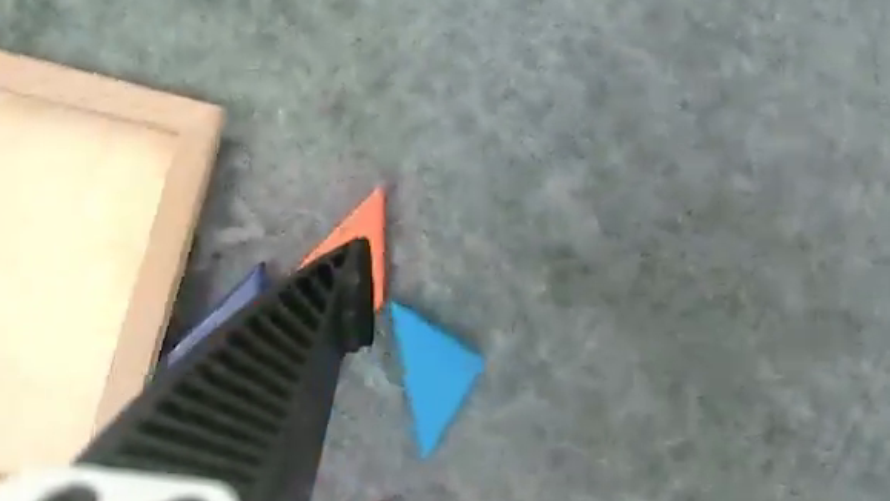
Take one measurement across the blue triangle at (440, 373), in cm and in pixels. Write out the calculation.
Real size ≈ 2.5 cm
Opposite edges: (404, 381), (484, 365)
Size in the image = sqrt((484 - 404)^2 + (381 - 365)^2) = 82 px
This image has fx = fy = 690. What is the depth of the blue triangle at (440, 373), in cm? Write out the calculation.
Distance = focal length * real size / size in the image = 690 * 2.5 / 82 = 21.0 cm
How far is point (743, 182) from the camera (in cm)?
24.1
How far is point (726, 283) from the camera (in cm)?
23.6
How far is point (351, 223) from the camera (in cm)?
20.5
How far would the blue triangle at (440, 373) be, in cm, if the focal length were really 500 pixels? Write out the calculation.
Distance = focal length * real size / size in the image = 500 * 2.5 / 82 = 15.2 cm
